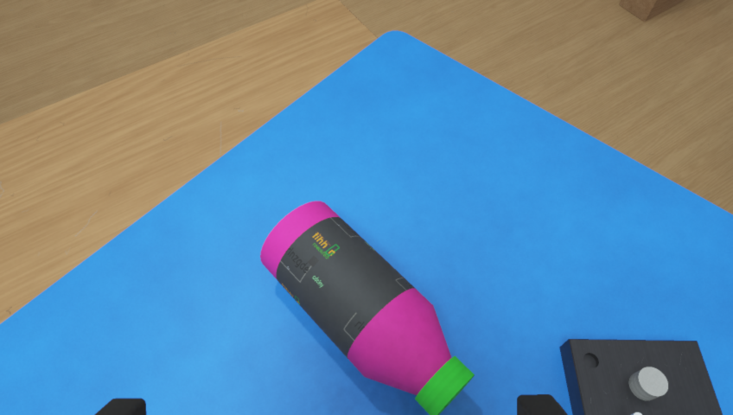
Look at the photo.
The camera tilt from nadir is 33°.
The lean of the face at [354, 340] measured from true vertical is 38°.
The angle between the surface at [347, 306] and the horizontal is 30°.
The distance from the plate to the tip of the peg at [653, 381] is 0.4 inches.
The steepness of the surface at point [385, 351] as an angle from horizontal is 43°.
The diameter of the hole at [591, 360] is 0.3 inches.
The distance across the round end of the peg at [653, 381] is 0.6 inches.
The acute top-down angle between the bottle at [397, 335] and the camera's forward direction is 43°.
